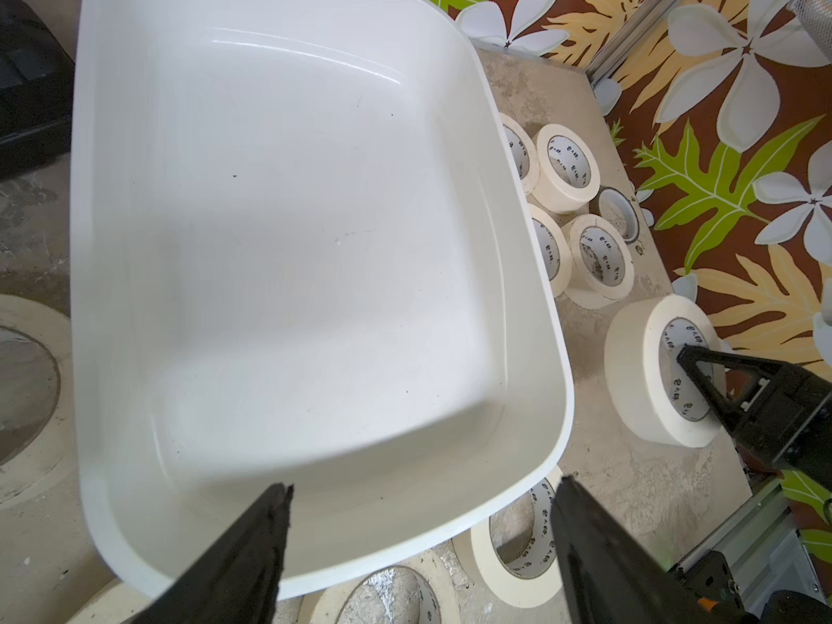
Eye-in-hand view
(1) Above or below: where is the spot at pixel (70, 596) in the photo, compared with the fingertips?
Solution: below
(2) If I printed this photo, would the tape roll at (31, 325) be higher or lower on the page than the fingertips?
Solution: higher
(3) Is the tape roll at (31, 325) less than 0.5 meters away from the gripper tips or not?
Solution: yes
